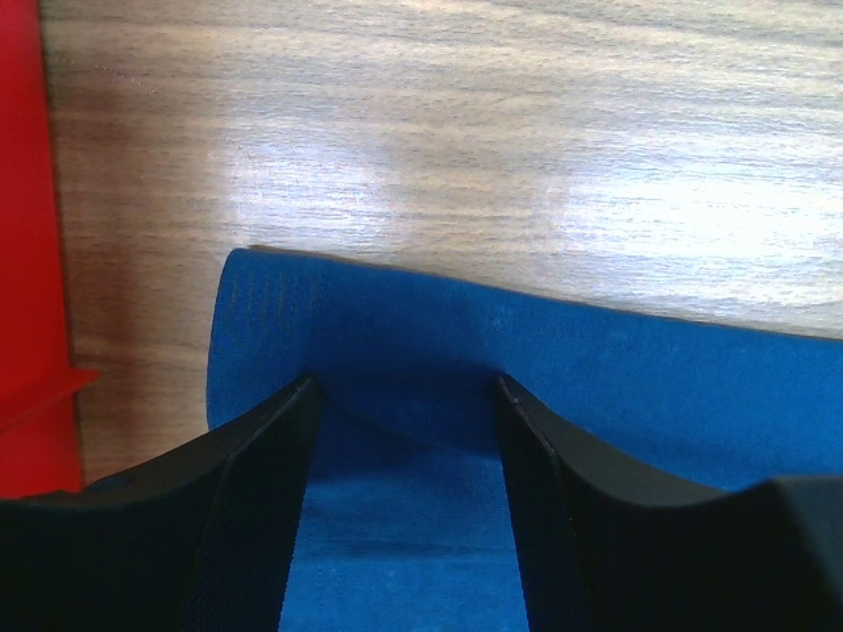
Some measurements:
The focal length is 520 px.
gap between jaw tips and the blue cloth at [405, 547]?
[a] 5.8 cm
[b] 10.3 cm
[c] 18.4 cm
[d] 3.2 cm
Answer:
a
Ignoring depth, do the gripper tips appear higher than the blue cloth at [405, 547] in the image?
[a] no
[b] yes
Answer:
b
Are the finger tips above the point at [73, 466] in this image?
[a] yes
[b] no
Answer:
a
